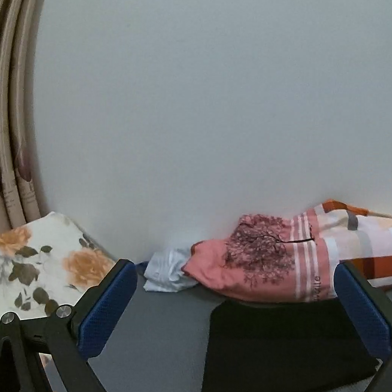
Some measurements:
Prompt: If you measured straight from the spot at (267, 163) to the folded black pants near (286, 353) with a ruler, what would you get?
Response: Looks like 45.5 centimetres.

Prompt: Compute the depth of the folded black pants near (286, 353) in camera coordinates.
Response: It's roughly 31.5 centimetres from the lens.

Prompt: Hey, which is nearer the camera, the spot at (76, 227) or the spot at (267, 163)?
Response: That's the spot at (267, 163).

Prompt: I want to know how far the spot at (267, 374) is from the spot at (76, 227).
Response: Estimated: 76.1 centimetres.

